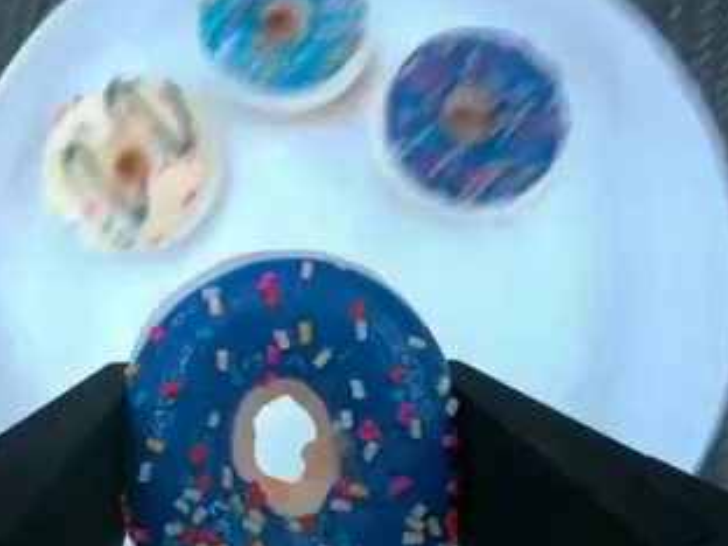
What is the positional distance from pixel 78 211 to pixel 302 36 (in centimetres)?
7.6

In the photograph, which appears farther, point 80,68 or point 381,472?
point 80,68

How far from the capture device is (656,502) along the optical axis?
7.0 centimetres

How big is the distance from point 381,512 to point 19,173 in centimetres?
15.0

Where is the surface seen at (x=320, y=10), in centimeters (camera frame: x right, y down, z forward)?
(-1.2, -7.0, 20.2)

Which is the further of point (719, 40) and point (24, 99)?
point (719, 40)

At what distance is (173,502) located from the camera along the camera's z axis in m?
0.08

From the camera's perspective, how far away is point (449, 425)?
9.5 centimetres

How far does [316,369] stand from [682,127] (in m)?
0.15

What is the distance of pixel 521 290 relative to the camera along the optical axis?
0.21m

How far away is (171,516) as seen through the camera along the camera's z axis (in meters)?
0.08

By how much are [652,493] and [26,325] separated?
164 mm

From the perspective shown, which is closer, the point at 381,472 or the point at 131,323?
the point at 381,472

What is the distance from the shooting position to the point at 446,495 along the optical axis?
92 millimetres

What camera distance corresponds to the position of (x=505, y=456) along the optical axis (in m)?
0.09

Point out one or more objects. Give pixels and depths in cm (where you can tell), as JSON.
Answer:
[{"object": "white plate", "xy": [635, 311], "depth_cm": 20.3}, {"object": "dark-blue sprinkled donut", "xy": [290, 453]}]

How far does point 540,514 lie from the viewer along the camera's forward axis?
0.08m

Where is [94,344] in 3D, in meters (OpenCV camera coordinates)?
(-0.073, 0.019, 0.196)
